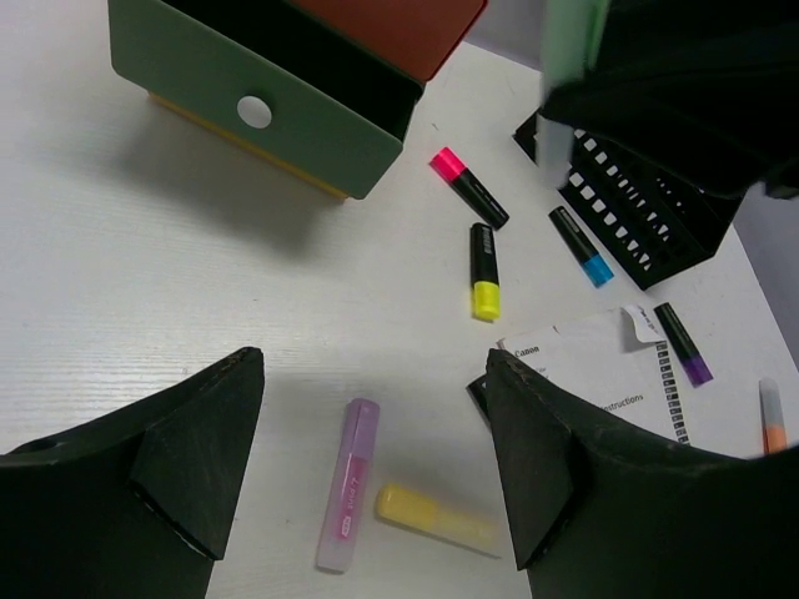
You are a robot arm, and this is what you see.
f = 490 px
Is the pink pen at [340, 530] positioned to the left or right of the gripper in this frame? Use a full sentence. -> The pink pen is positioned to the gripper's left.
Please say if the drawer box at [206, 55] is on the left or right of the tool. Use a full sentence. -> From the hand's current position, the drawer box at [206, 55] is to the left.
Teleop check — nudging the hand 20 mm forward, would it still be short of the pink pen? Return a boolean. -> false
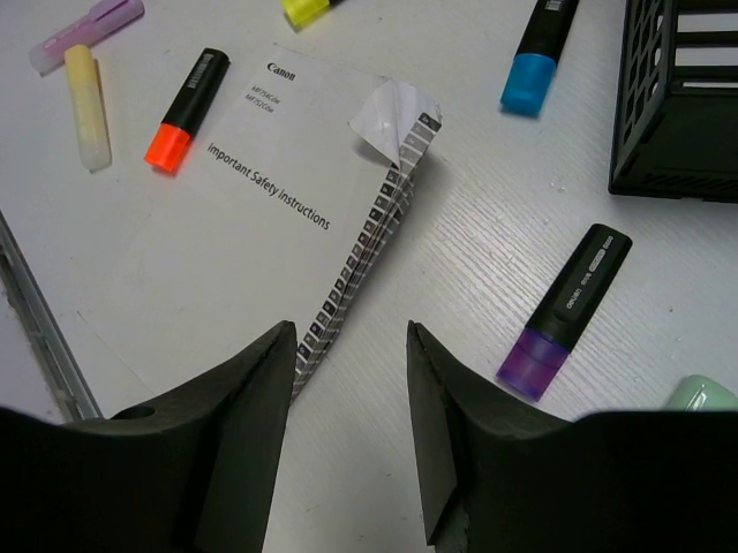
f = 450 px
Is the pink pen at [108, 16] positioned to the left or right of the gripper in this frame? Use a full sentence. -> The pink pen at [108, 16] is positioned to the gripper's left.
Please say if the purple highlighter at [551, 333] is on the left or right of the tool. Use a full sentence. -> From the hand's current position, the purple highlighter at [551, 333] is to the right.
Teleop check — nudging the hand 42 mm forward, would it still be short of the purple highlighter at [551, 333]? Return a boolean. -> true
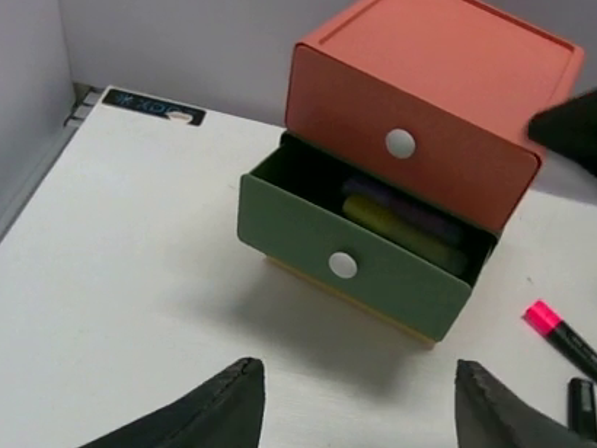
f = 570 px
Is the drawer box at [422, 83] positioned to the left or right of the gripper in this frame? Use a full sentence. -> The drawer box at [422, 83] is positioned to the gripper's right.
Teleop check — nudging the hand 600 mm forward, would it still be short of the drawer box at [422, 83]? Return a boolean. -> false
